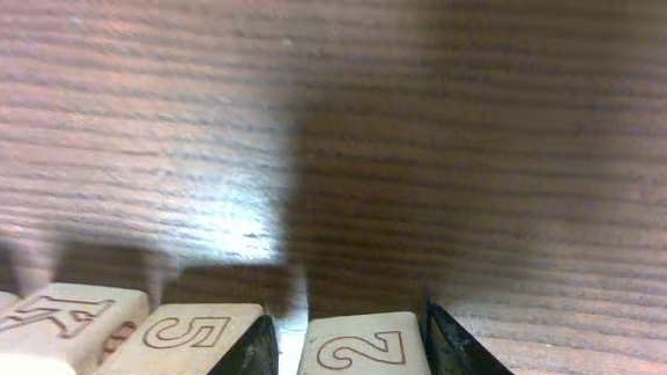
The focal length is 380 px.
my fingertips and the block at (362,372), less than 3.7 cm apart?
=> Yes
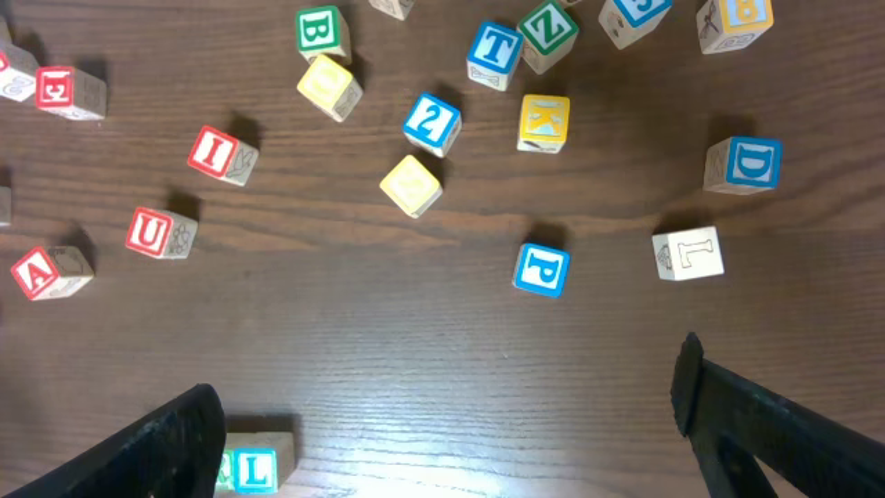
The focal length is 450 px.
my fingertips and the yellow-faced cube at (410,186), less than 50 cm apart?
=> Yes
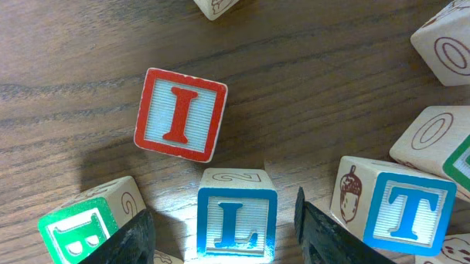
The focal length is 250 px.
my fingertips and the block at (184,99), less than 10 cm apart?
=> Yes
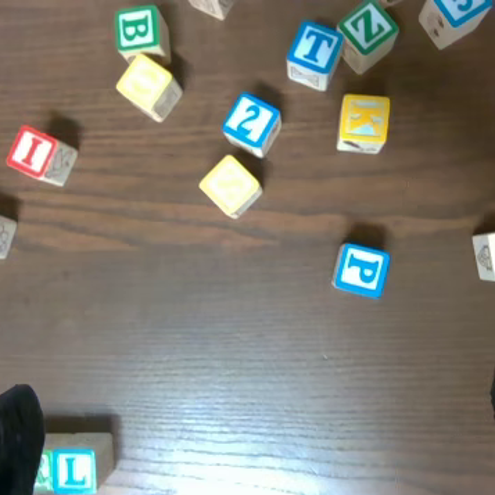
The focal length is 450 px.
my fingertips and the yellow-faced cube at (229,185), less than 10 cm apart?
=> No
